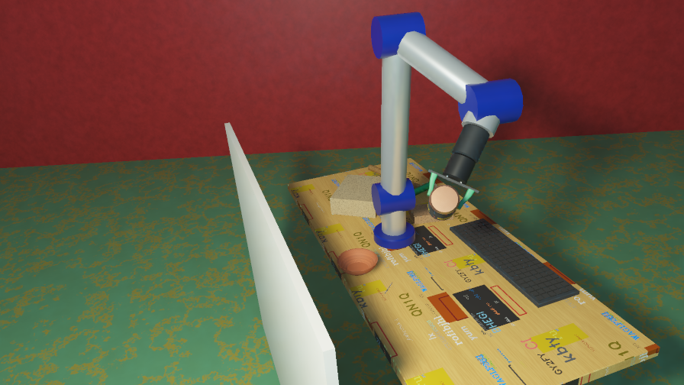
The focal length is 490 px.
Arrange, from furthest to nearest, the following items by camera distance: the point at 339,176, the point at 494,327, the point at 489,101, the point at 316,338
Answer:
the point at 339,176 → the point at 494,327 → the point at 489,101 → the point at 316,338

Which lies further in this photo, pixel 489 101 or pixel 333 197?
pixel 333 197

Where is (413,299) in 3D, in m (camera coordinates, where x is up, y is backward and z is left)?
(-0.289, -1.329, -0.194)

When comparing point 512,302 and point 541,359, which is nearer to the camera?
point 541,359

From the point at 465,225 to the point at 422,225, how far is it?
14.2cm

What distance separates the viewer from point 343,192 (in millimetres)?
1799

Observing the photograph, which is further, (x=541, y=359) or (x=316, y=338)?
(x=541, y=359)

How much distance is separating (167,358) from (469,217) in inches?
57.85

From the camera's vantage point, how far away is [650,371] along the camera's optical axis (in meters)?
1.92

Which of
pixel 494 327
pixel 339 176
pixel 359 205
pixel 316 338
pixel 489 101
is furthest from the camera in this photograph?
pixel 339 176

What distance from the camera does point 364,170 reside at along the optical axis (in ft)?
6.95

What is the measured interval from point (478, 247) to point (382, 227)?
0.990 feet

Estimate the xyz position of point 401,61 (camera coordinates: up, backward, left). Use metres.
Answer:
(0.333, -1.246, -0.153)

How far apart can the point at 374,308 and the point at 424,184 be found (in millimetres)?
719

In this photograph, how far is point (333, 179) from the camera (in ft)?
6.77

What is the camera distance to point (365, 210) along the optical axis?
5.700 ft

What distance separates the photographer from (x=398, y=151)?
1401 mm

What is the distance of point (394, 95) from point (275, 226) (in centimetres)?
47.6

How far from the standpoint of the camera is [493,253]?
4.796 feet

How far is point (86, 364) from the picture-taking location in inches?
86.11

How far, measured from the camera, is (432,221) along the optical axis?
1.68 meters

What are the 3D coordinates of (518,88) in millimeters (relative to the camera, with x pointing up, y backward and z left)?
(236, -1116, -403)

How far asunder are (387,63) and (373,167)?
2.792 ft
